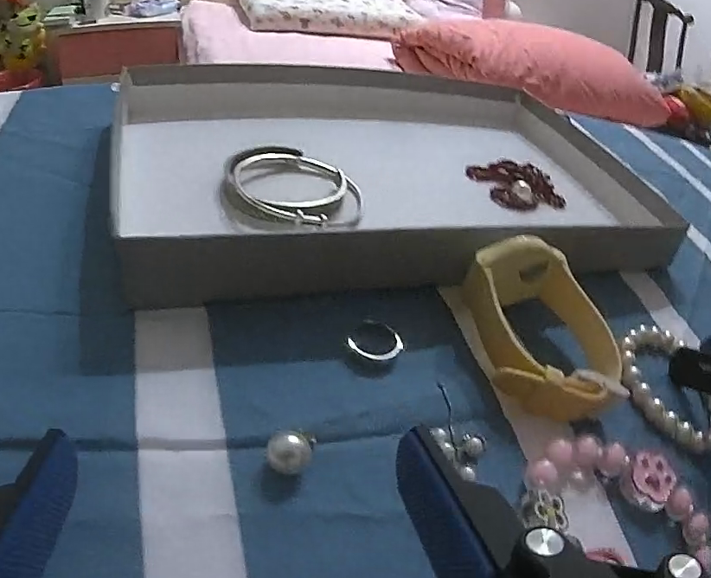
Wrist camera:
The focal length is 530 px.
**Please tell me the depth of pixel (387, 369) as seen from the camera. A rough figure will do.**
Roughly 20 centimetres.

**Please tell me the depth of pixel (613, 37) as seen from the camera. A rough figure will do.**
Roughly 265 centimetres.

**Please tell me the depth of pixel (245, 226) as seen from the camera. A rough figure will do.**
Roughly 25 centimetres.

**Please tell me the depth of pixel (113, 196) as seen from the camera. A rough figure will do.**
Roughly 19 centimetres.

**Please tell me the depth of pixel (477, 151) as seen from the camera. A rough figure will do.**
Roughly 38 centimetres.

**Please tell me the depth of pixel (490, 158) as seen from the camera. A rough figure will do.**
Roughly 37 centimetres.

